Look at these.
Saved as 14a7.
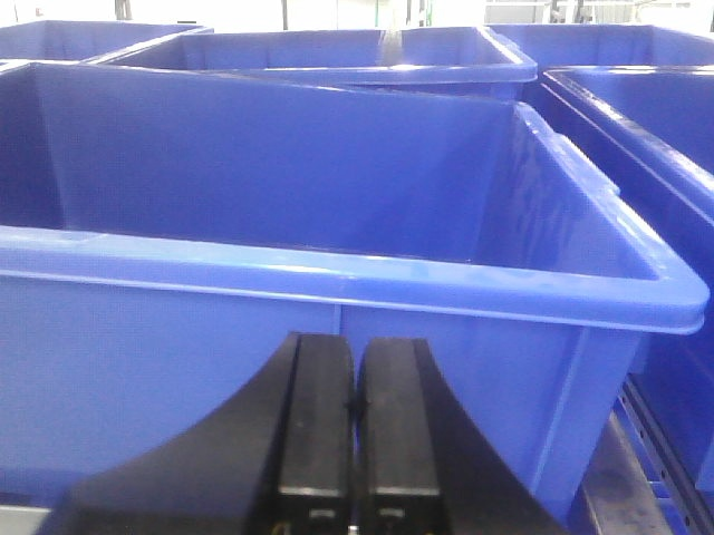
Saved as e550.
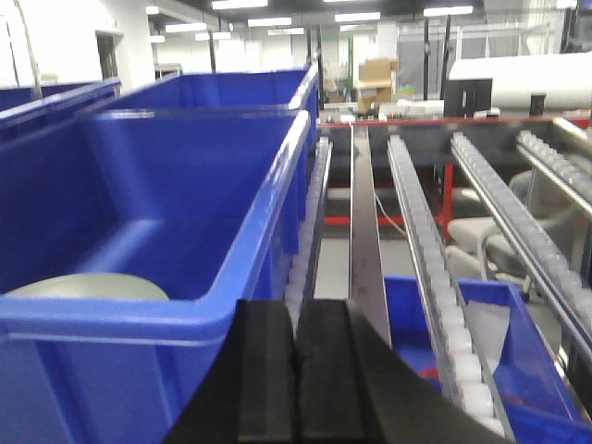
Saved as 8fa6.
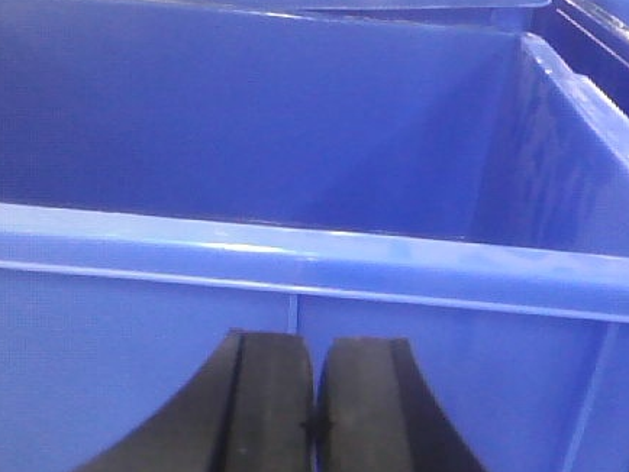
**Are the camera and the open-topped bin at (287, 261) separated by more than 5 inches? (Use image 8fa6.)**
yep

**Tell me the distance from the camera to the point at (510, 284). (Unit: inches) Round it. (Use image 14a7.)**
8 inches

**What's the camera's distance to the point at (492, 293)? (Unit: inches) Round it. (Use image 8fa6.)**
9 inches

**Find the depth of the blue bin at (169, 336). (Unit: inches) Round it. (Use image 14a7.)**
10 inches

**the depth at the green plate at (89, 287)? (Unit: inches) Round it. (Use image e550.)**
20 inches

